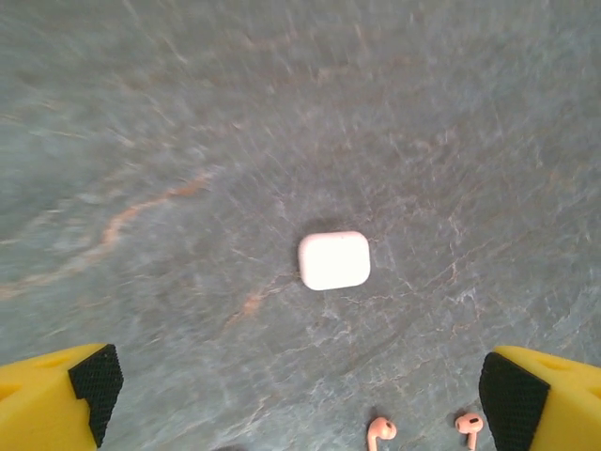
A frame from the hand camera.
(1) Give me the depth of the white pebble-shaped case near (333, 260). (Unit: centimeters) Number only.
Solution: 28.7
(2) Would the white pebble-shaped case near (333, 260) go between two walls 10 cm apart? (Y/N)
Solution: Y.
